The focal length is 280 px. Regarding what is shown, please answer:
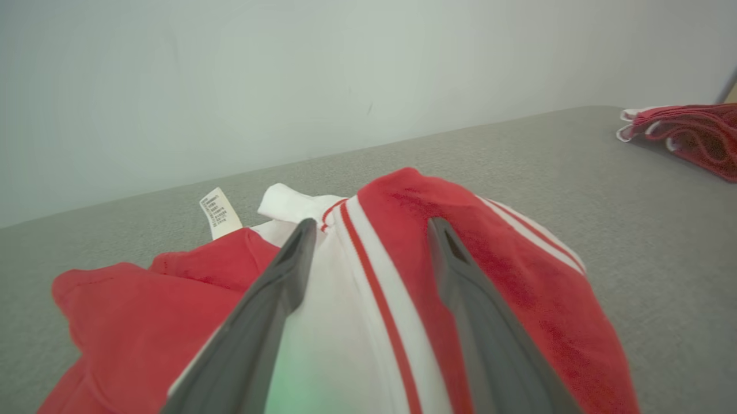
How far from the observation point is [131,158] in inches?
16.42

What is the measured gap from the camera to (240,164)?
1.567ft

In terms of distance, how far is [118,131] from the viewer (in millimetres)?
391

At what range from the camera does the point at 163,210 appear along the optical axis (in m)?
0.259

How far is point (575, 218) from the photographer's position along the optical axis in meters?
0.229

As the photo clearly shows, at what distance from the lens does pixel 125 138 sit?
39.8 centimetres

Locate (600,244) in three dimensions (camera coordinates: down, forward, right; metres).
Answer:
(0.019, 0.207, 0.178)

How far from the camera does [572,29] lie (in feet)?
1.730

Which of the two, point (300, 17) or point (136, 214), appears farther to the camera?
point (300, 17)

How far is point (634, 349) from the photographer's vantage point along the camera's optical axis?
151 millimetres

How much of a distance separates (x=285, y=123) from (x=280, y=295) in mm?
444

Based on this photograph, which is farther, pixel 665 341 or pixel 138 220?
pixel 138 220

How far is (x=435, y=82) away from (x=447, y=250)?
0.502 meters

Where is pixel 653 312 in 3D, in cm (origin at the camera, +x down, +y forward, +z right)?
(5.9, 16.7, 18.1)

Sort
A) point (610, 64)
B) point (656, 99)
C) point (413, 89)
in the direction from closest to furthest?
point (413, 89) → point (610, 64) → point (656, 99)

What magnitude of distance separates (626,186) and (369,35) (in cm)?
39.4

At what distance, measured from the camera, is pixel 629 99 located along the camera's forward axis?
694mm

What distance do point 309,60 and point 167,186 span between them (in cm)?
31.3

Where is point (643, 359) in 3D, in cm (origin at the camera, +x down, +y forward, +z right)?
(7.9, 14.8, 15.5)

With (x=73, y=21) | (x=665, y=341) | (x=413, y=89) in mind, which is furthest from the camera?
(x=413, y=89)

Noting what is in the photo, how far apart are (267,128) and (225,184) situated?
0.203m

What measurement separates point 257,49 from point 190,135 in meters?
0.169

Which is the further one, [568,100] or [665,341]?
[568,100]
